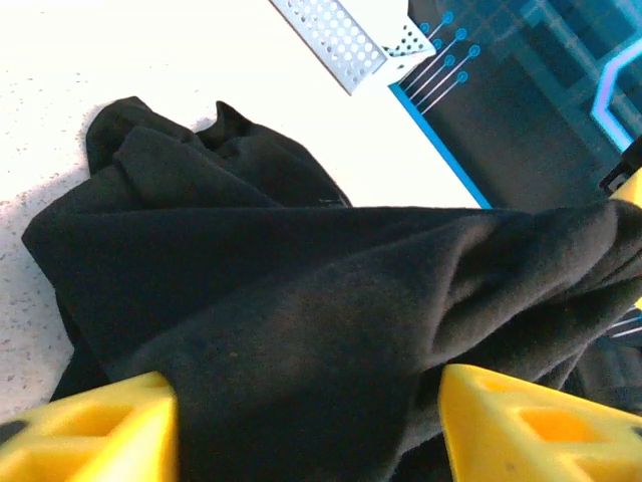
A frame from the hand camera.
**Question:** Please compute the straight-line distance between point (611, 113) and point (189, 384). (Unit: cm)
**Answer:** 70.6 cm

**Question:** dist point (375, 434) to point (415, 298) in cm?
**Answer:** 3.0 cm

**Question:** How far into the scene is point (500, 34), counting from the camera in cm?
**Answer:** 61.8 cm

**Question:** distance from point (348, 179) to point (500, 34) in cm?
**Answer:** 38.1 cm

**Question:** how far away is point (348, 179) from the camera in this shot
(Unit: cm)
**Answer:** 48.5 cm

**Question:** From this vantage point, how far off is point (189, 384) in cm?
**Answer:** 7.6 cm

